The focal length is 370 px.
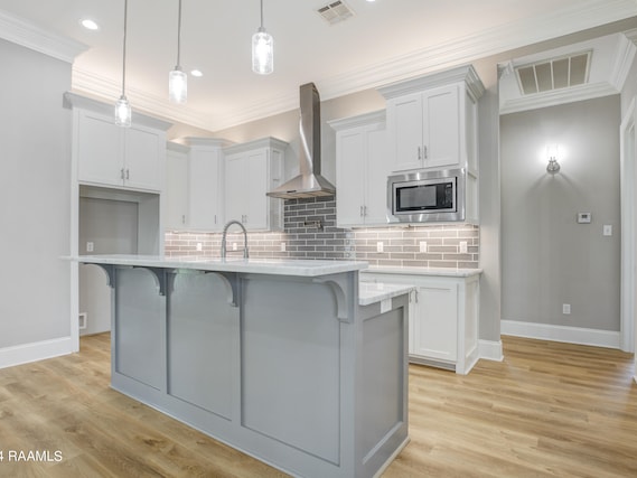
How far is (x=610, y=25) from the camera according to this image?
3124mm

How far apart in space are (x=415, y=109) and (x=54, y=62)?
3.70 meters

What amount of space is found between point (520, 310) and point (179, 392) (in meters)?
4.06

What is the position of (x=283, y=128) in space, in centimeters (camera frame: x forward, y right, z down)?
(532, -50, -159)

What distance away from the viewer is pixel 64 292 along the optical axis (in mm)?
3878

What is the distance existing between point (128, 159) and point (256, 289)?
3.27 m

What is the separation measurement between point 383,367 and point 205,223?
4183mm

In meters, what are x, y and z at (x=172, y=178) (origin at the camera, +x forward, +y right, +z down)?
(5.30, -2.07, -0.86)

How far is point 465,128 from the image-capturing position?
336cm

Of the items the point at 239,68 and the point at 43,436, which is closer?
the point at 43,436

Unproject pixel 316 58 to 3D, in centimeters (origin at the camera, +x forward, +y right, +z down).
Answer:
(421, -3, -204)

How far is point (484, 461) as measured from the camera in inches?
75.6

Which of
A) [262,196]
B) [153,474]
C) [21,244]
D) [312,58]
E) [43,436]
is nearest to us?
[153,474]

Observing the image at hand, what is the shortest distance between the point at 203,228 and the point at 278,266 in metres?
4.30

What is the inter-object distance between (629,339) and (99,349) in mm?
5653

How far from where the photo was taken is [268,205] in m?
5.08

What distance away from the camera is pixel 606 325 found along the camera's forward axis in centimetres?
410

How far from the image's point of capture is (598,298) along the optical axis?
4148 mm

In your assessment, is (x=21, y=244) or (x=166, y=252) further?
(x=166, y=252)

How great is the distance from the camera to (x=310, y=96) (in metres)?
4.73

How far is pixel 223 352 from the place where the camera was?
2151mm

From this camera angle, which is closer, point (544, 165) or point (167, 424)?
point (167, 424)

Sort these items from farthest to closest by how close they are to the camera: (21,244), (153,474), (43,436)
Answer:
(21,244) → (43,436) → (153,474)
